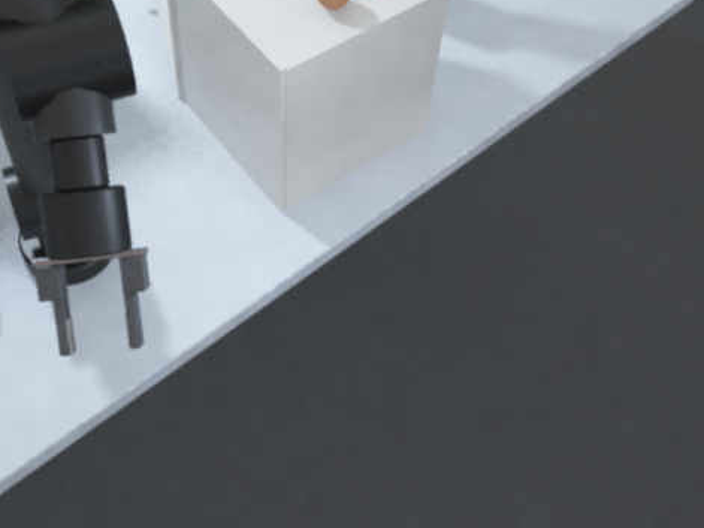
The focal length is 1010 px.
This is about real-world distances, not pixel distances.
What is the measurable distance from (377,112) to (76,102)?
1.935 feet

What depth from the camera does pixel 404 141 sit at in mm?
1476

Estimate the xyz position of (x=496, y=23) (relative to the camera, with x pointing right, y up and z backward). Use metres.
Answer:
(0.233, 0.388, -1.630)

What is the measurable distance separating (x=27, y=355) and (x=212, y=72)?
0.440 m

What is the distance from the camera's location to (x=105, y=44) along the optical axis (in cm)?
84.0

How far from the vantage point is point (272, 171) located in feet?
4.415

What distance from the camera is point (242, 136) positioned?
137.3 cm

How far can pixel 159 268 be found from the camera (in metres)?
1.338

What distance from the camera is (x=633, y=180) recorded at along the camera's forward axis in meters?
2.377

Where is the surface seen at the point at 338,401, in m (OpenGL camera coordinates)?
(-0.027, -0.271, -2.024)

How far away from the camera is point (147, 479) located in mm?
1912

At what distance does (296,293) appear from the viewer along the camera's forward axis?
2154 mm

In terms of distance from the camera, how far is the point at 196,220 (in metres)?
1.384

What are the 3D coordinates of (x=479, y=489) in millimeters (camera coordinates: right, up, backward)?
(237, -422, -1944)
